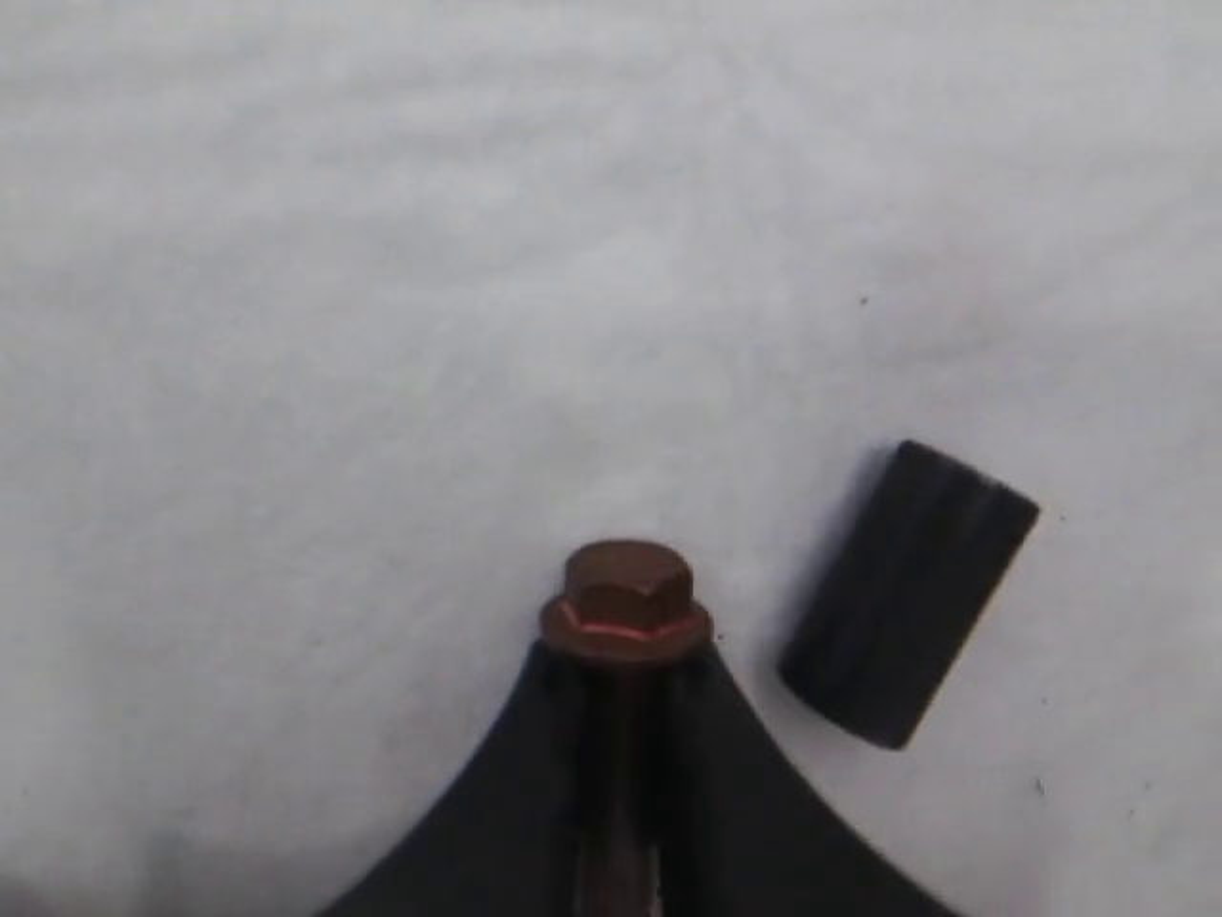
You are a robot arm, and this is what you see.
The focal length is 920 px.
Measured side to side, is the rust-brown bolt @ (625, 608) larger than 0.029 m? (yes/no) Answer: No.
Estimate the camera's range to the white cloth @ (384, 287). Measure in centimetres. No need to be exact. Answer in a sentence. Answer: The white cloth @ (384, 287) sits 11 cm from the camera.
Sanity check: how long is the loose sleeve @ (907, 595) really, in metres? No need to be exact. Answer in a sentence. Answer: The estimate for the length of the loose sleeve @ (907, 595) is 0.03 m.
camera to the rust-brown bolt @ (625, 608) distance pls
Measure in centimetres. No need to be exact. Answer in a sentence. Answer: The range from the camera to the rust-brown bolt @ (625, 608) is 11 cm.
